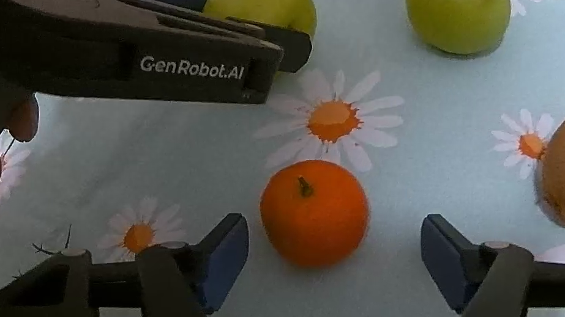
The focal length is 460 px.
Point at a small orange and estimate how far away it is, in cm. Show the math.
Position in the image: (313, 204)
Edge pixels: (297, 163), (334, 263)
Size in the image = sqrt((334 - 297)**2 + (263 - 163)**2) = 107 px
True size ~ 3.8 cm
Depth = focal length * true size / size in the image = 460 * 3.8 / 107 = 16.3 cm
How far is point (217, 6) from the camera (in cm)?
20.2
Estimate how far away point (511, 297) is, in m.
0.072
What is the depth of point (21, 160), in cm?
22.2
